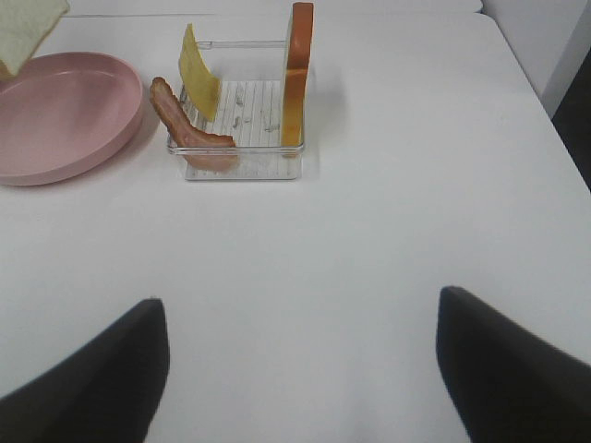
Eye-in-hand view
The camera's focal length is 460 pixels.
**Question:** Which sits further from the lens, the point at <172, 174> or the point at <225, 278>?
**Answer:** point at <172, 174>

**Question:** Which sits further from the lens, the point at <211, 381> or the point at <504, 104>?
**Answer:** point at <504, 104>

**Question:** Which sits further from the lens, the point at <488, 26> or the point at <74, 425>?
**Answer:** point at <488, 26>

